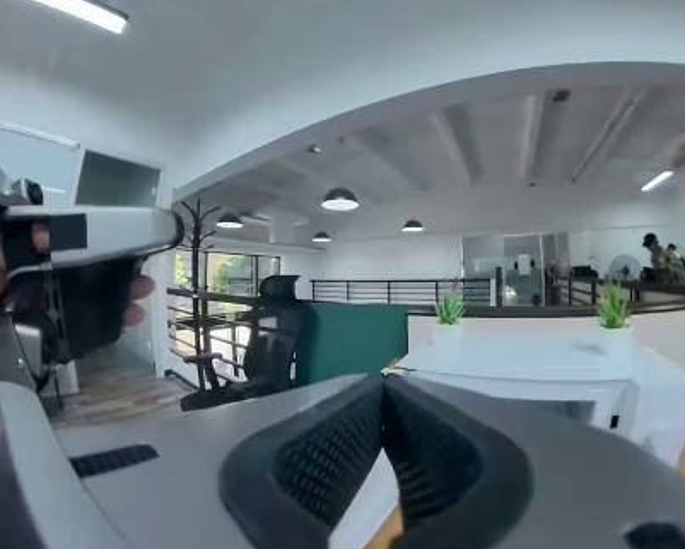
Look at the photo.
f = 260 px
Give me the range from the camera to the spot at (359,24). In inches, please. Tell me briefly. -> About 50.8 inches.
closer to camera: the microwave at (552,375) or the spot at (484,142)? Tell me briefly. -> The microwave at (552,375) is nearer.
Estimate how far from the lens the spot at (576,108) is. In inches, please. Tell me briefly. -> The spot at (576,108) sits about 82.2 inches away.
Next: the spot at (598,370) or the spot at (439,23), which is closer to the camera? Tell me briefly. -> The spot at (598,370) is closer to the camera.
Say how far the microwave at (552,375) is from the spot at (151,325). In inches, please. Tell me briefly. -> ~134.8 inches
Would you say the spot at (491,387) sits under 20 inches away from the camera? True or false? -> True.
